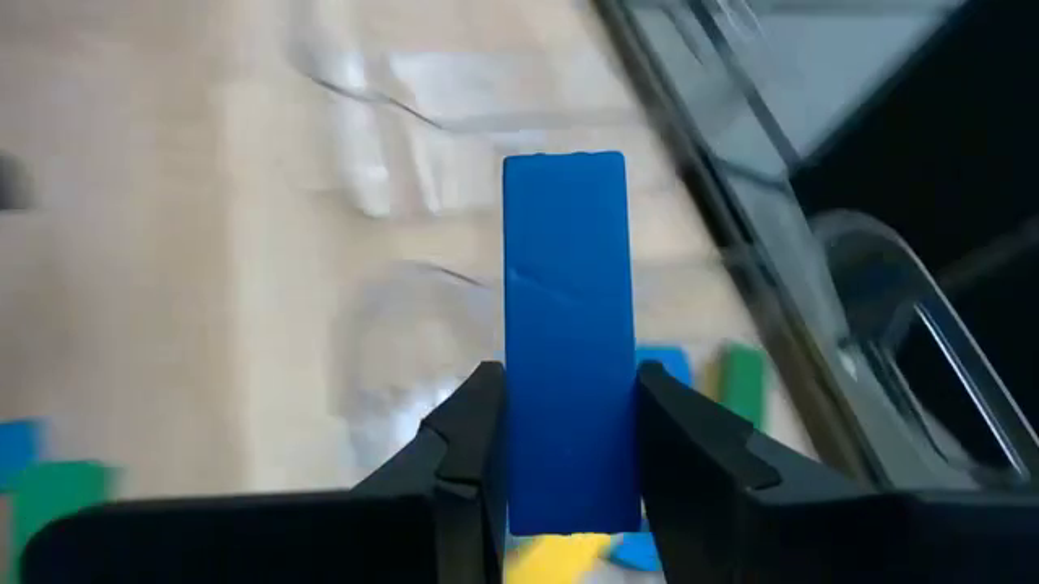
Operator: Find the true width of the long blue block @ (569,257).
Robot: About 0.024 meters
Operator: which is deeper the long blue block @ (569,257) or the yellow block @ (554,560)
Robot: The yellow block
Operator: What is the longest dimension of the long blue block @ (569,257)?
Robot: About 0.073 meters
